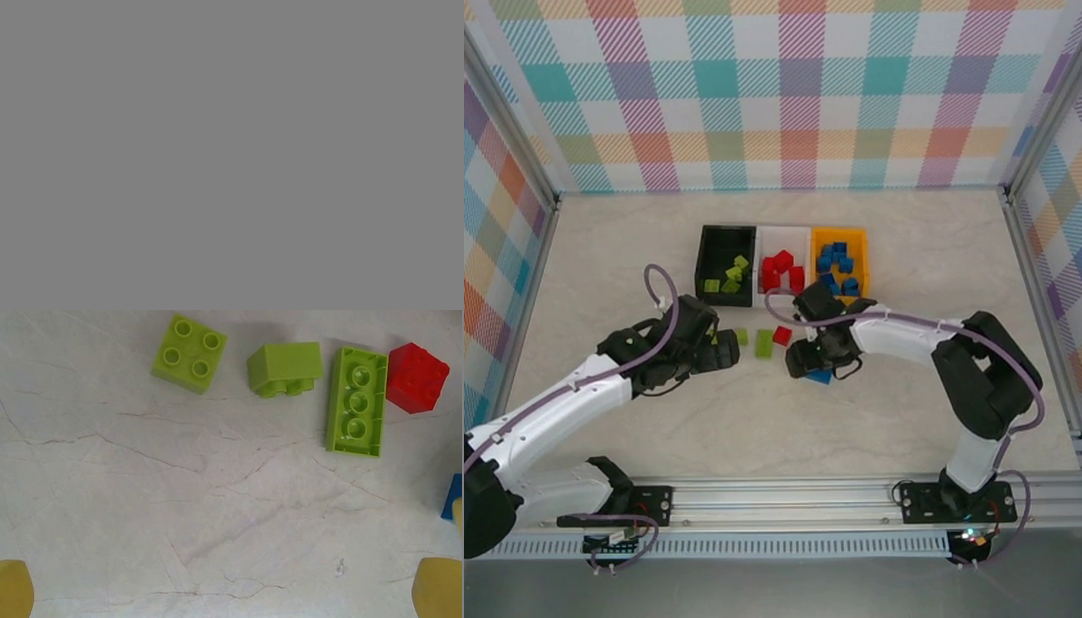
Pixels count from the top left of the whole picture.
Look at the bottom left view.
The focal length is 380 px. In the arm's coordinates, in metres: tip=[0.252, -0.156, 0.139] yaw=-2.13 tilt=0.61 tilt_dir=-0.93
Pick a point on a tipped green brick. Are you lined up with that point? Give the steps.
Tipped green brick: at (284, 368)
Spot straight below the gripper: (164, 523)
Gap right in the image ≈ 0.058 m
Gap up in the image ≈ 0.081 m
Image right, in the arm's axes = (cos(yaw), sin(yaw)) = (cos(-2.13), sin(-2.13)) = (-0.531, -0.848)
Image up, in the arm's axes = (-sin(yaw), cos(yaw)) = (0.848, -0.531)
Move = gap right × image right + gap up × image up = 0.058 × (-0.531, -0.848) + 0.081 × (0.848, -0.531) = (0.038, -0.092) m
New position = tip + move = (0.252, -0.156) + (0.038, -0.092) = (0.290, -0.248) m
Length of the move = √(0.038² + (-0.092)²) = 0.100 m
Lined up (within 0.02 m)? 0.100 ≥ 0.02, so no
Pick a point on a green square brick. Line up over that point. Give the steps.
Green square brick: at (190, 352)
Spot straight below the gripper: (164, 523)
Gap right in the image ≈ 0.011 m
Gap up in the image ≈ 0.090 m
Image right, in the arm's axes = (cos(yaw), sin(yaw)) = (cos(-2.13), sin(-2.13)) = (-0.531, -0.848)
Image up, in the arm's axes = (-sin(yaw), cos(yaw)) = (0.848, -0.531)
Move = gap right × image right + gap up × image up = 0.011 × (-0.531, -0.848) + 0.090 × (0.848, -0.531) = (0.070, -0.057) m
New position = tip + move = (0.252, -0.156) + (0.070, -0.057) = (0.322, -0.213) m
Length of the move = √(0.070² + (-0.057)²) = 0.090 m
Lined up already (within 0.02 m)? 0.090 ≥ 0.02, so no
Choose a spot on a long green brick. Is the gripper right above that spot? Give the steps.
Long green brick: at (358, 400)
Spot straight below the gripper: (164, 523)
Gap right in the image ≈ 0.116 m
Gap up in the image ≈ 0.071 m
Image right, in the arm's axes = (cos(yaw), sin(yaw)) = (cos(-2.13), sin(-2.13)) = (-0.531, -0.848)
Image up, in the arm's axes = (-sin(yaw), cos(yaw)) = (0.848, -0.531)
Move = gap right × image right + gap up × image up = 0.116 × (-0.531, -0.848) + 0.071 × (0.848, -0.531) = (-0.001, -0.136) m
New position = tip + move = (0.252, -0.156) + (-0.001, -0.136) = (0.251, -0.292) m
Length of the move = √((-0.001)² + (-0.136)²) = 0.136 m
Lined up (within 0.02 m)? 0.136 ≥ 0.02, so no
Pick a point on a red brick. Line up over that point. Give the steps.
Red brick: at (418, 377)
Spot straight below the gripper: (164, 523)
Gap right in the image ≈ 0.149 m
Gap up in the image ≈ 0.084 m
Image right, in the arm's axes = (cos(yaw), sin(yaw)) = (cos(-2.13), sin(-2.13)) = (-0.531, -0.848)
Image up, in the arm's axes = (-sin(yaw), cos(yaw)) = (0.848, -0.531)
Move = gap right × image right + gap up × image up = 0.149 × (-0.531, -0.848) + 0.084 × (0.848, -0.531) = (-0.008, -0.171) m
New position = tip + move = (0.252, -0.156) + (-0.008, -0.171) = (0.244, -0.327) m
Length of the move = √((-0.008)² + (-0.171)²) = 0.171 m
Lined up already (within 0.02 m)? 0.171 ≥ 0.02, so no
